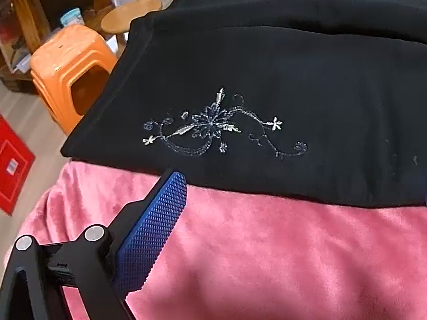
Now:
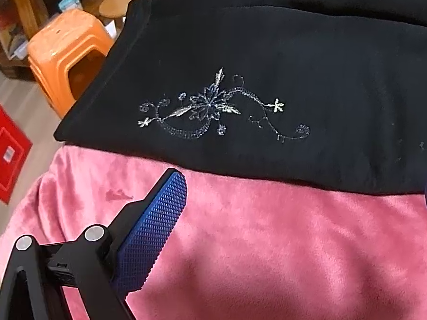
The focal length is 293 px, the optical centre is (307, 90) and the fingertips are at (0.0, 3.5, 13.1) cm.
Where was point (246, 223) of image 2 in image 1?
[248, 235]
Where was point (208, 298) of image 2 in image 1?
[212, 306]
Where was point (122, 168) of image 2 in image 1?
[128, 183]
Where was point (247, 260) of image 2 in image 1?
[249, 270]
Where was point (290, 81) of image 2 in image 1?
[288, 99]
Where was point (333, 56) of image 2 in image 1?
[329, 74]
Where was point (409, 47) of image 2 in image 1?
[404, 63]
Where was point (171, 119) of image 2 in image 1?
[175, 137]
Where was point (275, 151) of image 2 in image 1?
[275, 167]
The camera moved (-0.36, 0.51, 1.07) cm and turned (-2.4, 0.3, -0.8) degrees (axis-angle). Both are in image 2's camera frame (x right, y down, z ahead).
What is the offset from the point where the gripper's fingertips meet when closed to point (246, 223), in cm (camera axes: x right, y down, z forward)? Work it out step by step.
Match in image 1: (248, 235)
Lens distortion: too large to triangulate
Depth by eye ≈ 19.7 cm
Right of the camera ≈ -4.5 cm
Down from the camera ≈ 9.8 cm
From the fingertips = (right, down, depth) - fingertips = (-4.5, 9.8, 19.7) - (0.0, 3.5, 13.1) = (-4.5, 6.3, 6.6) cm
Is that point where the fingertips would close? no
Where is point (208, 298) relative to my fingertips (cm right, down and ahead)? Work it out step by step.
Match in image 1: (212, 306)
Lens distortion: too large to triangulate
Depth by eye ≈ 15.1 cm
Right of the camera ≈ -6.6 cm
Down from the camera ≈ 13.9 cm
From the fingertips = (right, down, depth) - fingertips = (-6.6, 13.9, 15.1) - (0.0, 3.5, 13.1) = (-6.6, 10.4, 2.0) cm
Is that point where the fingertips would close? no
